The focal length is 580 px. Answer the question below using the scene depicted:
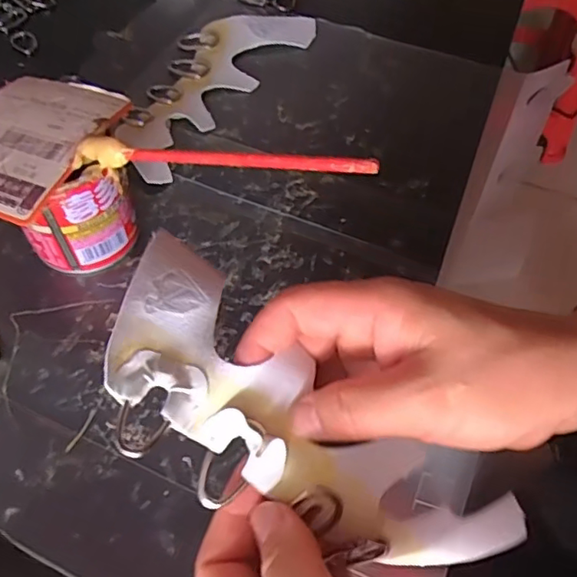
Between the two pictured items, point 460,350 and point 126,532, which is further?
point 126,532

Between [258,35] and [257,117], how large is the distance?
9.2 cm

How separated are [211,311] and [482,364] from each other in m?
0.107

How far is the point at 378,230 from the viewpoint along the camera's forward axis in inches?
14.38

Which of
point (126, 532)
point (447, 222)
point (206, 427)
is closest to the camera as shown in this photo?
point (206, 427)

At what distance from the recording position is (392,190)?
0.385 metres

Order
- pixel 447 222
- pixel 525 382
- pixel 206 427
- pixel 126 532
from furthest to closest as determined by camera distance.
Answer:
pixel 447 222
pixel 126 532
pixel 206 427
pixel 525 382

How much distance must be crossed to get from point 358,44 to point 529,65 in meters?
1.486

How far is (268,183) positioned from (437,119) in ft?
0.445

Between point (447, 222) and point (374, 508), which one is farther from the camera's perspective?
point (447, 222)

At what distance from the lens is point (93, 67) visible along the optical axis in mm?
438

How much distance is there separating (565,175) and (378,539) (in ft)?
4.699

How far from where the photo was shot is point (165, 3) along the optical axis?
490 mm

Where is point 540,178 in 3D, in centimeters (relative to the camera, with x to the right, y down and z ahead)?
(62.0, -27.1, 142.9)

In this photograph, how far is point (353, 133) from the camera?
16.35 inches

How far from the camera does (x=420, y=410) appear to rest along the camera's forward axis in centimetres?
19.0

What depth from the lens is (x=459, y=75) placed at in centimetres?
44.5

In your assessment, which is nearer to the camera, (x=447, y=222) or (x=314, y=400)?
(x=314, y=400)

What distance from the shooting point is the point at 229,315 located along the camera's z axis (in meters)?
0.329

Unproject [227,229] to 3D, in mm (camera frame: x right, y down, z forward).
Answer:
(-38, -37, 362)

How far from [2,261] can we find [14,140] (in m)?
0.080

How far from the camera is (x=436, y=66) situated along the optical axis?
45.1 cm

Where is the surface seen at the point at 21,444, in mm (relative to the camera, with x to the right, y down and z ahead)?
(-133, 77, 288)
